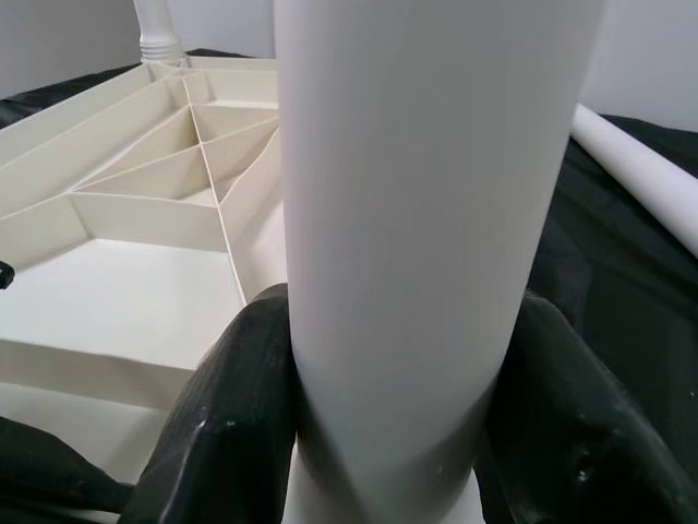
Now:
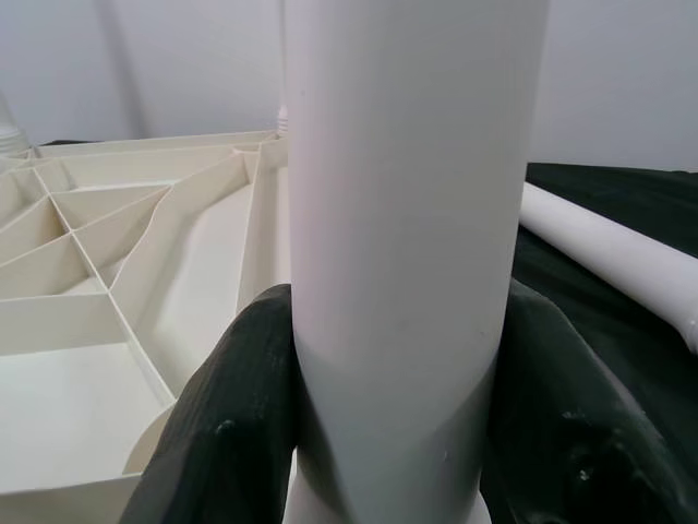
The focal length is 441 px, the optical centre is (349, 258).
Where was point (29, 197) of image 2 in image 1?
[176, 103]
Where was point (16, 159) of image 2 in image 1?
[171, 67]
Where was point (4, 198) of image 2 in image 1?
[157, 102]
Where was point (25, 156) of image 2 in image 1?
[178, 65]
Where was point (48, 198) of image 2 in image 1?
[189, 108]
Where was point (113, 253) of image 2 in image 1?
[232, 170]
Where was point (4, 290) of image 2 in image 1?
[141, 187]
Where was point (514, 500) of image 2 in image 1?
on the gripper
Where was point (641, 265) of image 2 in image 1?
out of view
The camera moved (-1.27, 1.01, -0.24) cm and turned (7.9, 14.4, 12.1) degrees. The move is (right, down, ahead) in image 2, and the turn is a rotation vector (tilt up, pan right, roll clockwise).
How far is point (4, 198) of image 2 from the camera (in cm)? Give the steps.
In image 1: (157, 102)
Lens distortion: small
With the camera's turn undone = (157, 102) rotated by (-7.9, -14.4, -12.1) degrees = (-12, 209)
Disparity in x = -12 − 4 = -16 px
Pixels from centre = -12 − 349 = -361 px
Depth = (focal length × move right − pixels from centre × move ahead) / disparity = (441 × (-1.27) − (-361) × (-0.24)) / (-16) = (-560.07 − 86.64) / (-16) = -646.71 / (-16) = 40.4 cm
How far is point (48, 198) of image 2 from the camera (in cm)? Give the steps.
In image 1: (189, 108)
Lens distortion: small
With the camera's turn undone = (189, 108) rotated by (-7.9, -14.4, -12.1) degrees = (31, 209)
Disparity in x = 31 − 48 = -17 px
Pixels from centre = 31 − 349 = -318 px
Depth = (focal length × move right − pixels from centre × move ahead) / disparity = (441 × (-1.27) − (-318) × (-0.24)) / (-17) = (-560.07 − 76.32) / (-17) = -636.39 / (-17) = 37.4 cm
